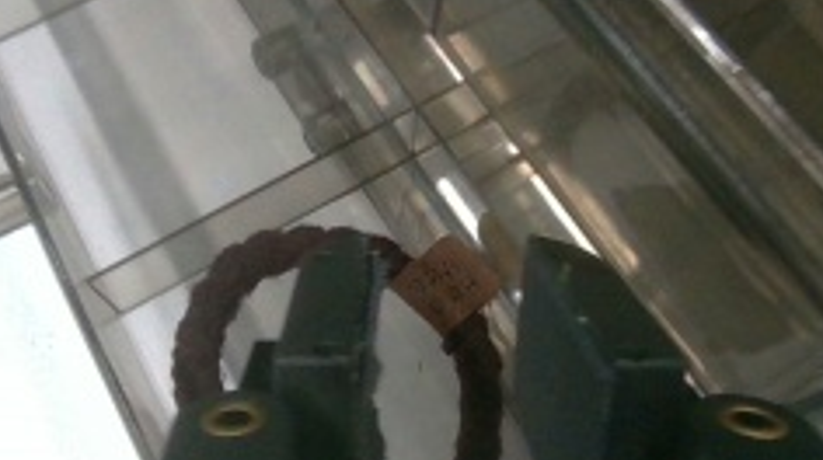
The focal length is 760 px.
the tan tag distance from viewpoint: 11.7 centimetres.
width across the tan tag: 1.4 centimetres.
